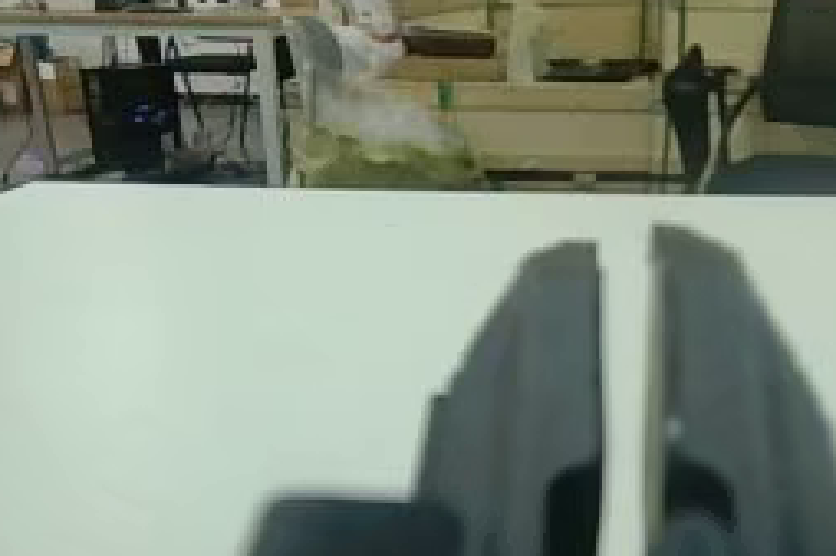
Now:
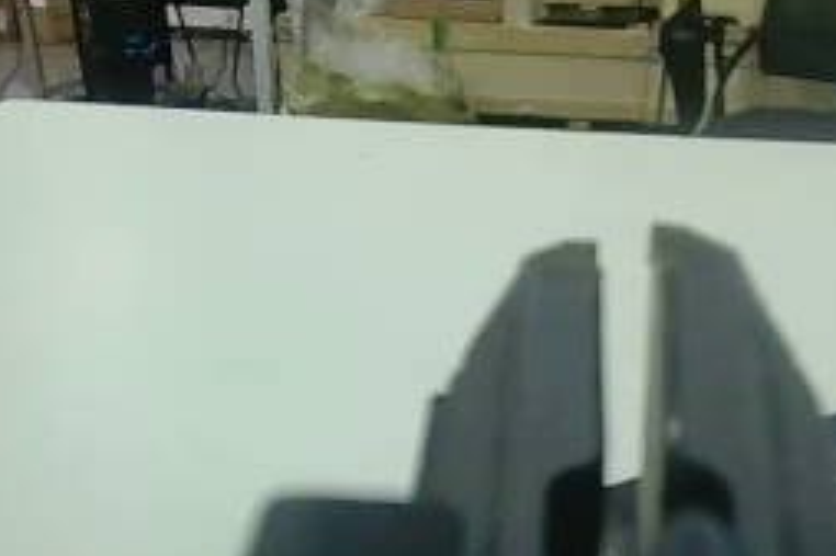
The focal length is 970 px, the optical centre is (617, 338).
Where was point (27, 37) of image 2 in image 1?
[38, 109]
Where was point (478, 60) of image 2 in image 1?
[484, 118]
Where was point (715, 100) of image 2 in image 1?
[720, 149]
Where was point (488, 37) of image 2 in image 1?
[493, 95]
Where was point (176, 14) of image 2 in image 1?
[183, 82]
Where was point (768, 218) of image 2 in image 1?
[795, 277]
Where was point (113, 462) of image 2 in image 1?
out of view
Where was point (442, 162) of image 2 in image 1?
[463, 230]
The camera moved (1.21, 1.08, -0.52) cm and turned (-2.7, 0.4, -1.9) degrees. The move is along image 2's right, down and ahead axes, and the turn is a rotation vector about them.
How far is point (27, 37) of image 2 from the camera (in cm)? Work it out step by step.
Same point in image 1: (38, 109)
Lens distortion: small
With the camera's turn undone = (38, 109) rotated by (2.7, -0.4, 1.9) degrees = (30, 39)
Shift in x = 30 - 27 = 3 px, too small to triangulate
Estimated depth ≈ 371.4 cm
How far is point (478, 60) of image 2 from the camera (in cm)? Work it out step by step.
Same point in image 1: (484, 118)
Lens distortion: small
With the camera's turn undone = (484, 118) rotated by (2.7, -0.4, 1.9) degrees = (484, 65)
Shift in x = 484 - 478 = 6 px, too small to triangulate
Estimated depth ≈ 272.5 cm
